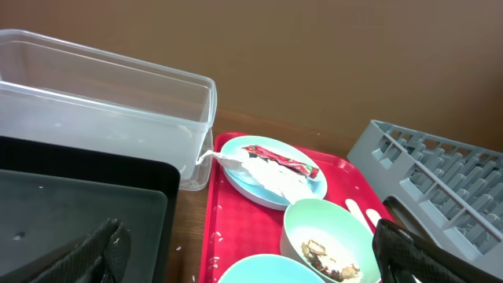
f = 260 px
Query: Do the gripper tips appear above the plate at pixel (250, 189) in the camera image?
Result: No
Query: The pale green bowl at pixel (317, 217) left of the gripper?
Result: No
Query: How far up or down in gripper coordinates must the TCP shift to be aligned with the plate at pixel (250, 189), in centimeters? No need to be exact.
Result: 15 centimeters down
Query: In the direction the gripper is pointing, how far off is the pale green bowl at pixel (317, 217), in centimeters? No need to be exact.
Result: 19 centimeters
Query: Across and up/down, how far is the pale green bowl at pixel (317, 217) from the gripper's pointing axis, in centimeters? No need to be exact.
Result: 9 centimeters to the right; 17 centimeters down
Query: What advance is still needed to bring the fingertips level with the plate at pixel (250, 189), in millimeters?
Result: 234 millimeters
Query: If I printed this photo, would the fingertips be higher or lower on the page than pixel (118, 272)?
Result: Higher
